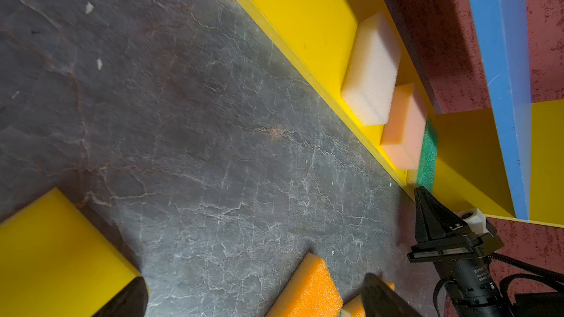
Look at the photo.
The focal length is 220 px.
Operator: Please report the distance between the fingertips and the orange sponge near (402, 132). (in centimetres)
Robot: approximately 30.7 centimetres
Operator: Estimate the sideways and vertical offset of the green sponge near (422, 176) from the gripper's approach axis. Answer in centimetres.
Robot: right 29.2 centimetres; down 10.6 centimetres
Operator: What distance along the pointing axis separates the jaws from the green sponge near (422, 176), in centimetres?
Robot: approximately 26.5 centimetres
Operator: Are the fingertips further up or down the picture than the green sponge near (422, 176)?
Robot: down
